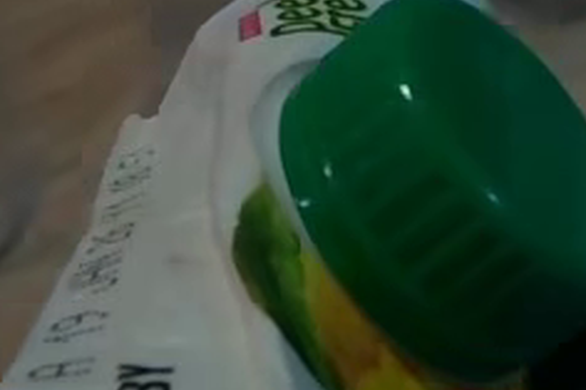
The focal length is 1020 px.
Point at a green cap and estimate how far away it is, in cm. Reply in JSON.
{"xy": [458, 192], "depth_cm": 6.2}
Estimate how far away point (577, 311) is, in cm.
6.6
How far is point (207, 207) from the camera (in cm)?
7.1
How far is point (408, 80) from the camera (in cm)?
6.5
